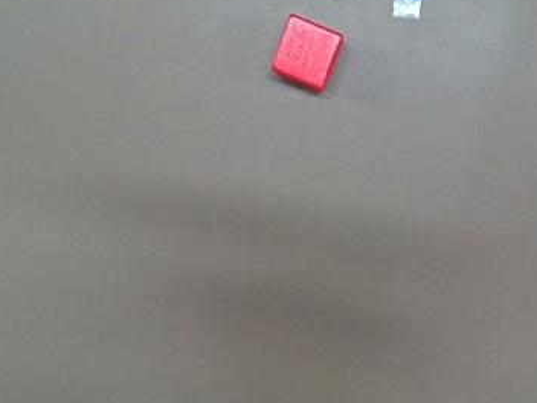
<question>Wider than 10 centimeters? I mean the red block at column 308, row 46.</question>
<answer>no</answer>
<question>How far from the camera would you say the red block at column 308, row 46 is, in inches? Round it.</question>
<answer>20 inches</answer>
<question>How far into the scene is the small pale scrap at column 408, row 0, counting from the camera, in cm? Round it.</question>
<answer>53 centimeters</answer>
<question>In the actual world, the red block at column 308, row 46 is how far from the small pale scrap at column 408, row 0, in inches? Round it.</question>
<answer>4 inches</answer>
